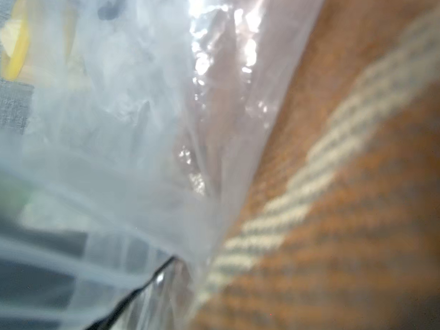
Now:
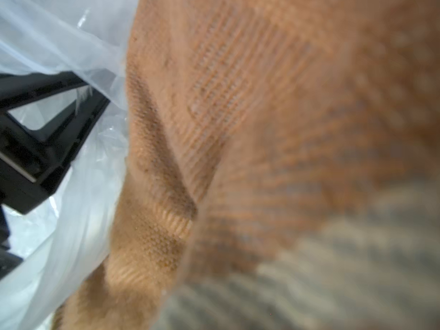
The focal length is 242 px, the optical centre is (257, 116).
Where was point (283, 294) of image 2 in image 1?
moved
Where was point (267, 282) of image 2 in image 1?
moved
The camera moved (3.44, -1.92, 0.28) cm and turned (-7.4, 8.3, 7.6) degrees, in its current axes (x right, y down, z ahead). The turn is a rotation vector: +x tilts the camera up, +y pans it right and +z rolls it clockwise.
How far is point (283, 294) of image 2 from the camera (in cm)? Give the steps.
Same point in image 1: it moved, so can't triangulate
Depth ≈ 5.8 cm
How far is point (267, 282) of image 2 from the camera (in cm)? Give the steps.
Same point in image 1: it moved, so can't triangulate
Depth ≈ 6.0 cm
